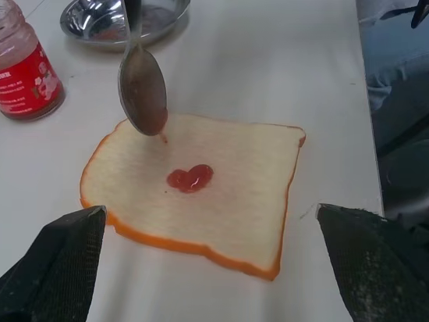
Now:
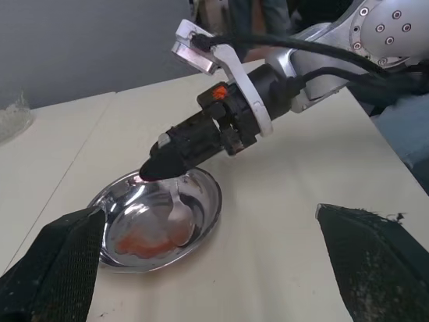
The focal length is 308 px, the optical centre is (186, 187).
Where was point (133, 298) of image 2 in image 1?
[98, 71]
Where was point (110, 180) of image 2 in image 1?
out of view
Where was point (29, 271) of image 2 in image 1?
on the gripper
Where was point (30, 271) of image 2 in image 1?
on the gripper
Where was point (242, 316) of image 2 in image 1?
[179, 87]
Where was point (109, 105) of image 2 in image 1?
out of view
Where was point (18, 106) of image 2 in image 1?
out of view
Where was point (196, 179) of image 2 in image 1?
out of view
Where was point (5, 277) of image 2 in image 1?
on the gripper
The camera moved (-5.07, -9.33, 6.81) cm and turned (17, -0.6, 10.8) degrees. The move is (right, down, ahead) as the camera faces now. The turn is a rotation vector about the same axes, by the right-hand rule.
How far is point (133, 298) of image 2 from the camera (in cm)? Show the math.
Same point in image 1: (98, 71)
Lens distortion: small
Without the rotation = (98, 71) rotated by (-17, 0.6, -10.8) degrees = (96, 184)
Parallax in y = 184 - 298 = -114 px
Pixels from centre = 184 - 187 = -3 px
Depth = (focal length * move down - pixels from centre * move ahead) / parallax = (308 * (-9.33) - (-3) * 6.81) / (-114) = (-2873.64 - (-20.43)) / (-114) = -2853.21 / (-114) = 25.0 cm
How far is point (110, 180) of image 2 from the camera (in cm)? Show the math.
Same point in image 1: out of view, so can't triangulate
Estimated depth ~ 38.5 cm
